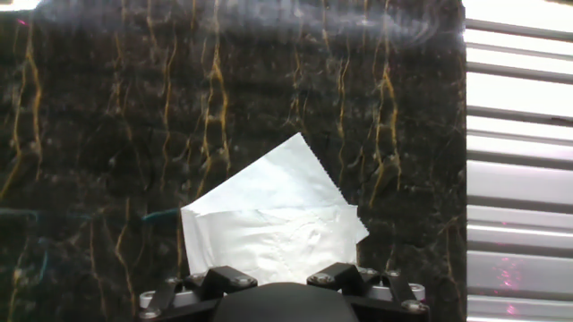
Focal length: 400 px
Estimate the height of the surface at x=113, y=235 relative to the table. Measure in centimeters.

It's 0.0 cm up.

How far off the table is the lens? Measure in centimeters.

The camera is at 32.9 cm.

